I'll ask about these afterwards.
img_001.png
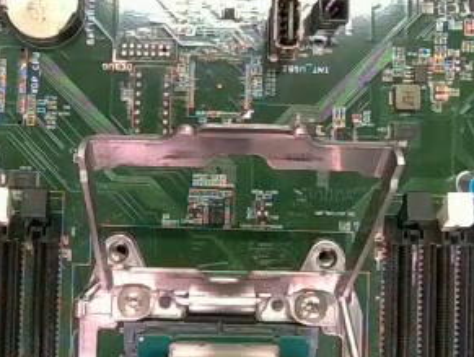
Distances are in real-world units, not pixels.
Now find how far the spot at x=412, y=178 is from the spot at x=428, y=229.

Around 15 mm.

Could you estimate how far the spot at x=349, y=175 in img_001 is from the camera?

Around 175 mm.

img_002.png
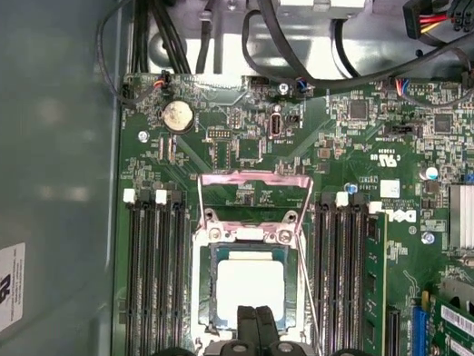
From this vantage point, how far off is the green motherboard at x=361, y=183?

Around 244 mm.

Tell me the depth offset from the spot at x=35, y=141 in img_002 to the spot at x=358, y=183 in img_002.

Around 104 mm.

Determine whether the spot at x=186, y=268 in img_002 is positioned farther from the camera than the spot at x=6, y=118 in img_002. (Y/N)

Y.

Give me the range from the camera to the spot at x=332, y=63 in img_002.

Around 258 mm.

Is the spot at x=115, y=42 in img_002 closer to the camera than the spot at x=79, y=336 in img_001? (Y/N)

N.

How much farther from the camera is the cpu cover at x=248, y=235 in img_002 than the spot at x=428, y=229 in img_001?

63 mm.

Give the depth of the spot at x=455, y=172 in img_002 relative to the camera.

Around 244 mm.

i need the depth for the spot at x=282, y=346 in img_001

Around 170 mm.

